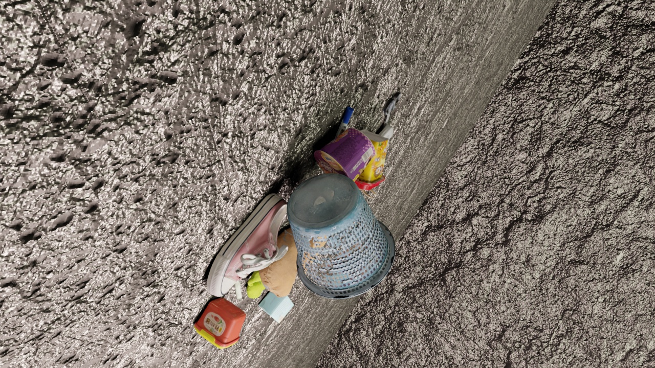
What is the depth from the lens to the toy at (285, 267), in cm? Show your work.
Opposite edges: (291, 229), (262, 282)
Physical size across the line of sight ≈ 15.3 cm
Apparent size = √((291 - 262)² + (282 - 229)²) = 60 px
Focal length ≈ 470 px
Depth = focal length · physical size / apparent size = 470 · 15.3 / 60 = 119.8 cm
